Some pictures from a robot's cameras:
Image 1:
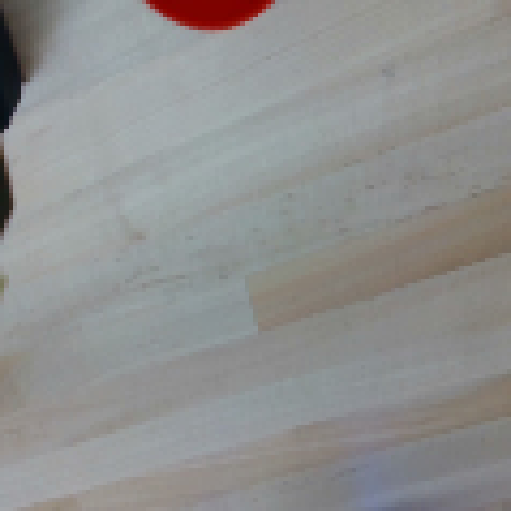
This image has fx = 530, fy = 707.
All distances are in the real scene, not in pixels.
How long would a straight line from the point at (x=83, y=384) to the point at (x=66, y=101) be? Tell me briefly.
I get 149 millimeters.

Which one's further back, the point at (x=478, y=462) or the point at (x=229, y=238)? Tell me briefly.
The point at (x=478, y=462), I'd say.

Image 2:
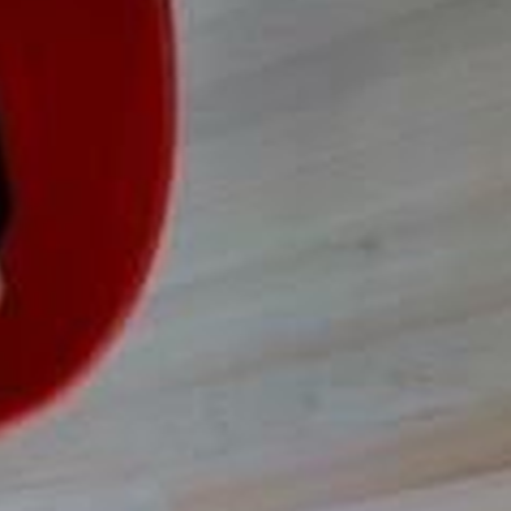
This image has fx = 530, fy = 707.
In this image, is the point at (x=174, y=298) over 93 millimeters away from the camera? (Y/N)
Y

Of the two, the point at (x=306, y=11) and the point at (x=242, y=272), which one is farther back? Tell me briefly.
My answer is the point at (x=242, y=272).

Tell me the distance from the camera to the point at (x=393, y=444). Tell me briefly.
Its depth is about 202 millimeters.

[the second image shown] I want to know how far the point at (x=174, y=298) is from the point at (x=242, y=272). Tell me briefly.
Estimated: 23 millimeters.

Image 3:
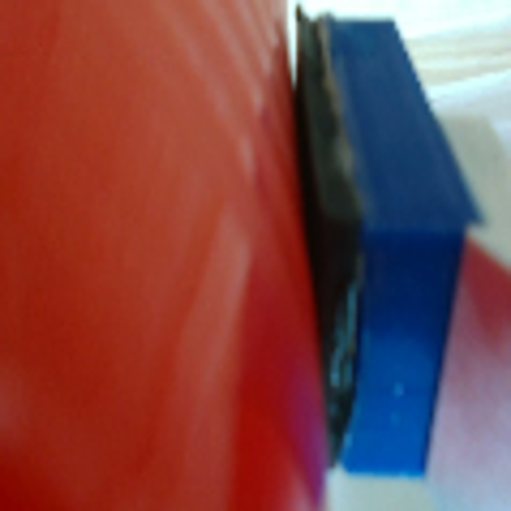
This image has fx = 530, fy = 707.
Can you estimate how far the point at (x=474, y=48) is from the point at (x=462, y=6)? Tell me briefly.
roughly 29 millimeters

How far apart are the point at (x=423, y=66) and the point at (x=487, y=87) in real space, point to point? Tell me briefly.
About 52 millimeters, straight-line.

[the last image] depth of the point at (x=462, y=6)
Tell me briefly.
I'd say 367 millimeters.

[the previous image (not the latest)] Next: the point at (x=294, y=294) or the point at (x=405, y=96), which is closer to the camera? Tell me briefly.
The point at (x=405, y=96).

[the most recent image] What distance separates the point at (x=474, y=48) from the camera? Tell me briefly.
Roughly 384 millimeters.

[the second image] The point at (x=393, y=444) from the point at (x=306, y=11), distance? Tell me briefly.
Roughly 130 millimeters in a straight line.

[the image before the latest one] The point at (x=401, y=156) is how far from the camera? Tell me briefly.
The point at (x=401, y=156) sits about 142 millimeters away.

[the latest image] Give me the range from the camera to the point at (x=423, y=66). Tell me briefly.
About 393 millimeters from the camera.

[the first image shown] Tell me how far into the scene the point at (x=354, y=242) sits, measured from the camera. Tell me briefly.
It's roughly 302 millimeters from the lens.

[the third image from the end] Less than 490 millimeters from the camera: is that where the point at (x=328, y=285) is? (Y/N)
Y

